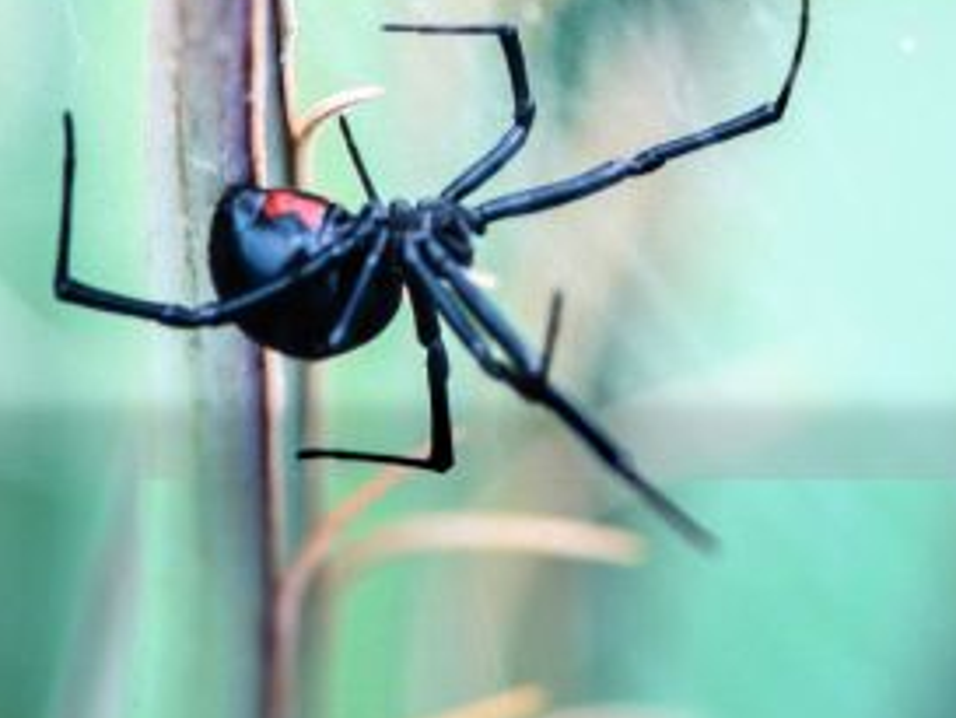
### Tell me the distance from the viewpoint to the black widow spider located at x=404, y=257. Answer in centimetres.
11.9

